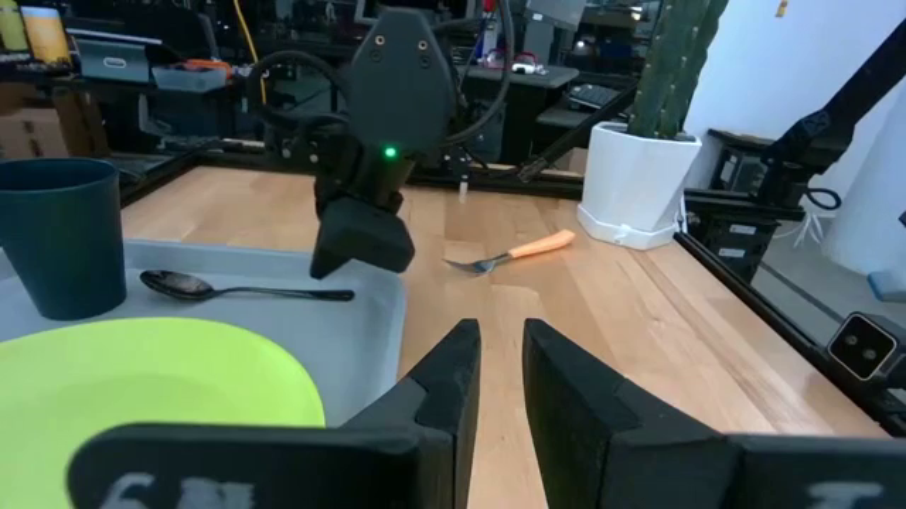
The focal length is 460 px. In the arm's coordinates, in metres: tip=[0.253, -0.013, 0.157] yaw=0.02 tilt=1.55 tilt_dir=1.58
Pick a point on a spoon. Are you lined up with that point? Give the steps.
Spoon: at (242, 289)
Going straight down, the gripper lands: below the image
Error right in the image: about -0.190 m
Error up in the image: about 0.283 m
Image right, in the arm's axes = (cos(yaw), sin(yaw)) = (cos(0.02), sin(0.02)) = (1.000, 0.020)
Image up, in the arm's axes = (-sin(yaw), cos(yaw)) = (-0.020, 1.000)
Move = error right * image right + error up * image up = -0.190 * (1.000, 0.020) + 0.283 * (-0.020, 1.000) = (-0.196, 0.279) m
Target = tip + move = (0.253, -0.013) + (-0.196, 0.279) = (0.057, 0.266) m
Length of the move = sqrt((-0.196)^2 + 0.279^2) = 0.341 m
Lined up (within 0.02 m)? 0.341 >= 0.02, so no
